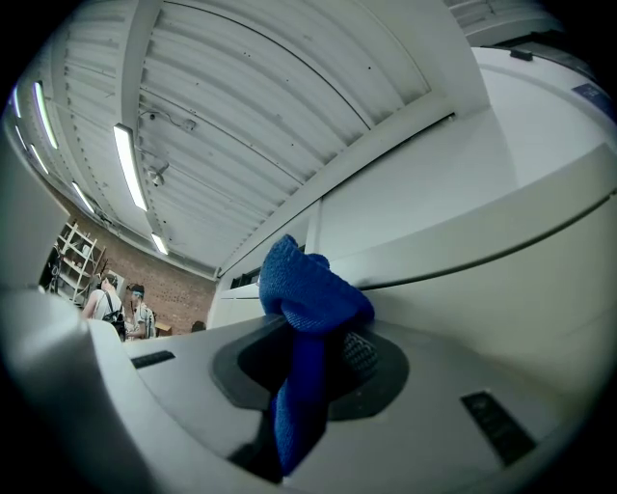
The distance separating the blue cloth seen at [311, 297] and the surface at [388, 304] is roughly 5.0 centimeters.
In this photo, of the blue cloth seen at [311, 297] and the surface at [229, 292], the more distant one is the surface at [229, 292].
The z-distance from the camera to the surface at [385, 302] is 8.5 centimeters.
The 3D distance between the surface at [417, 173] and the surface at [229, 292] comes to 94.5 centimeters.
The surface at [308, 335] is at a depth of 8.2 centimeters.
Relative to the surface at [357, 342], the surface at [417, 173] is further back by 51.1 centimeters.
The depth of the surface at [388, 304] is 8.3 centimeters.
